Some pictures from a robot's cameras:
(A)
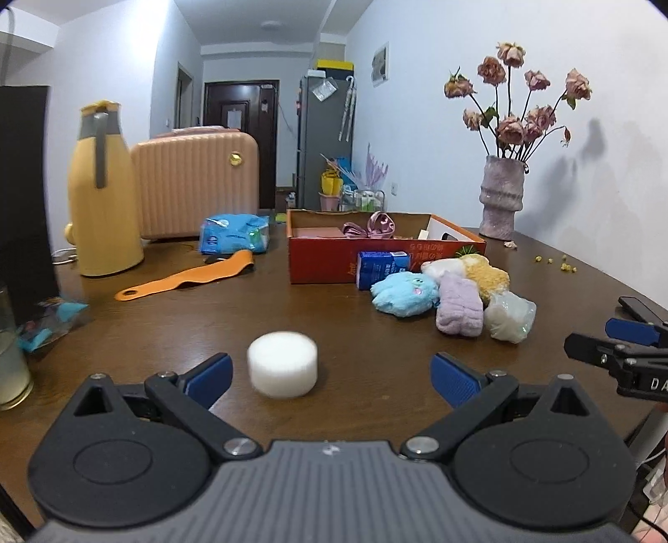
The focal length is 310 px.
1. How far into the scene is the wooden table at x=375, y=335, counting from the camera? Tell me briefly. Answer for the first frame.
About 336 millimeters.
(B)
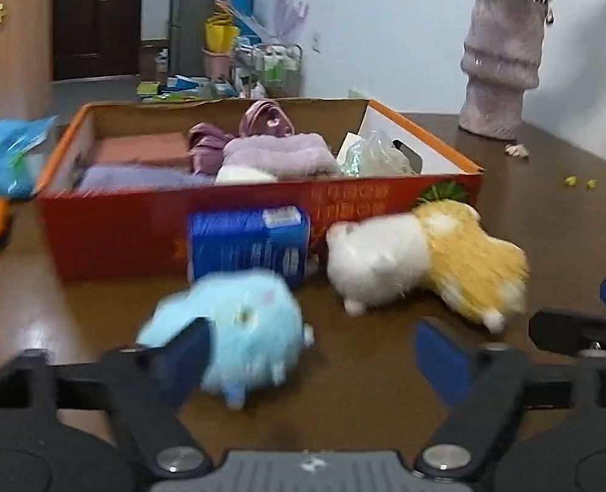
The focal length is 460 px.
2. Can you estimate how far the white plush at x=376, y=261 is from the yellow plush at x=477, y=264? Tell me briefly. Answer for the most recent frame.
Just about 63 millimeters.
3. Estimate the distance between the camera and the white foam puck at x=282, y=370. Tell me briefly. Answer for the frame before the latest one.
Depth: 230 millimeters.
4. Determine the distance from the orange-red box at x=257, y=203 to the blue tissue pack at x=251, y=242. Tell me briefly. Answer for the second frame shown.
Somewhere around 29 millimeters.
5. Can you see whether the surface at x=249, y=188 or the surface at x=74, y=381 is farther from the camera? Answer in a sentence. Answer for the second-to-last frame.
The surface at x=249, y=188 is the more distant one.
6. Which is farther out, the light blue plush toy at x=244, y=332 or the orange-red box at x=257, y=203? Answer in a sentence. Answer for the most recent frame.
The farther one is the orange-red box.
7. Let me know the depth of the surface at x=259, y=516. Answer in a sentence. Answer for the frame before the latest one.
It's roughly 39 millimeters from the lens.
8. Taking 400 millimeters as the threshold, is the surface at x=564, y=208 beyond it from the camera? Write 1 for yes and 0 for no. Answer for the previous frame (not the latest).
1
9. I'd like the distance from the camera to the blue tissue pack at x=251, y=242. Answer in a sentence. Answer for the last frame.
It's roughly 269 millimeters from the lens.
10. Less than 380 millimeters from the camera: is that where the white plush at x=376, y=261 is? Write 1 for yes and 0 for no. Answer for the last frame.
1
